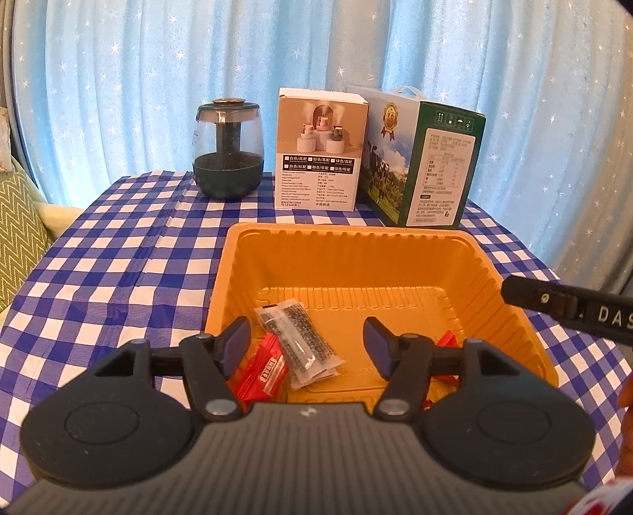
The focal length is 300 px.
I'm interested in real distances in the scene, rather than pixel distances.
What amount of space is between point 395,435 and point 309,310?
24.7cm

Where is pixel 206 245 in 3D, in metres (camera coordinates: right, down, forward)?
(-0.134, -0.008, 0.376)

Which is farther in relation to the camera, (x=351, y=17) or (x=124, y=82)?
(x=124, y=82)

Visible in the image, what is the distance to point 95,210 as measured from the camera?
431 mm

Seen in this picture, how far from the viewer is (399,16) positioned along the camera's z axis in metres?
0.530

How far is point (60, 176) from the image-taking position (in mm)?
846

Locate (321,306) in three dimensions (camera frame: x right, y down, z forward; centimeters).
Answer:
(1.5, 5.7, 30.1)

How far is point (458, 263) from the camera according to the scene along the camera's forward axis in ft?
1.022

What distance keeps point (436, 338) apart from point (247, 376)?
20.1 cm

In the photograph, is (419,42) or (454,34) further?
(419,42)

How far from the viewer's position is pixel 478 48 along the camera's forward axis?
48.4 cm

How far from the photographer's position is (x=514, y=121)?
23.47 inches

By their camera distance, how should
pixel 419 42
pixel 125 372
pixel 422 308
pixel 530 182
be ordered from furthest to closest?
pixel 530 182 → pixel 419 42 → pixel 422 308 → pixel 125 372

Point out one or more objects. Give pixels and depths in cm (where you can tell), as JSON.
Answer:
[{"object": "dark green glass jar", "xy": [228, 149]}, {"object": "red snack packet", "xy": [263, 370], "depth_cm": 17.9}, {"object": "white product box", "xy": [321, 149], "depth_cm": 43.0}, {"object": "orange plastic tray", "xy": [356, 254], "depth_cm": 30.7}, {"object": "green carton", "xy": [423, 159], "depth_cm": 37.1}]

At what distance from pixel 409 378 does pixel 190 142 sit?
84.6cm

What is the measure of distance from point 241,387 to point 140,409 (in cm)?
12.1

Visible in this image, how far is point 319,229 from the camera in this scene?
0.296m

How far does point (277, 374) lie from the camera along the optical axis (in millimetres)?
183
